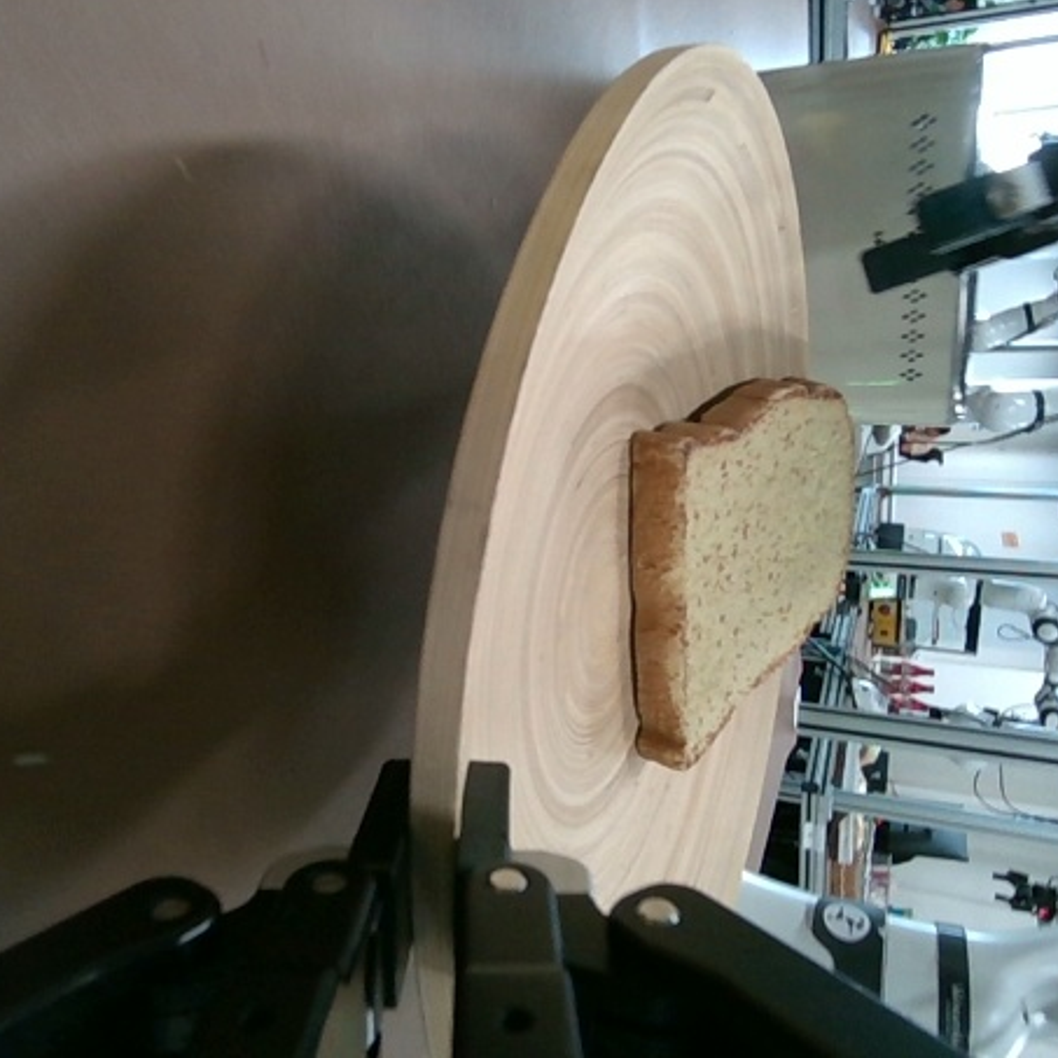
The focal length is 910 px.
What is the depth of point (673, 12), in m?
0.555
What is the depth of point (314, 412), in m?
0.242
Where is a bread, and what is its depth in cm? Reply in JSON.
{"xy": [741, 491], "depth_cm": 26.9}
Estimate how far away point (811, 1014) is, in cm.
9.2
